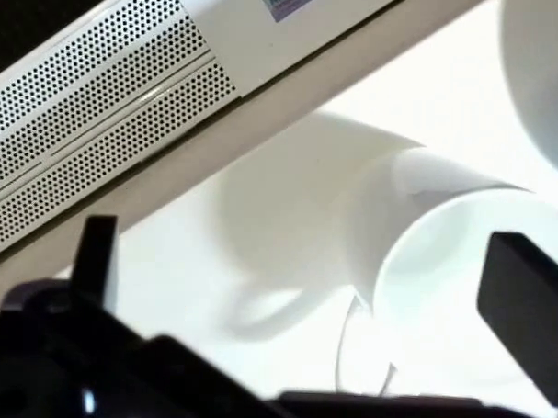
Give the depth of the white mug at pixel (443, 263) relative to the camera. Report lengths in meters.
0.390
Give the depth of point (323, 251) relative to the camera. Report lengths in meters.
0.379
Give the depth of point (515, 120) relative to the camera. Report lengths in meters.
0.371
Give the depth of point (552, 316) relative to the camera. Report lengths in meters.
0.142
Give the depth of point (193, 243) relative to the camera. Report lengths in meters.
0.366
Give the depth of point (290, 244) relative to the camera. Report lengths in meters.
0.374
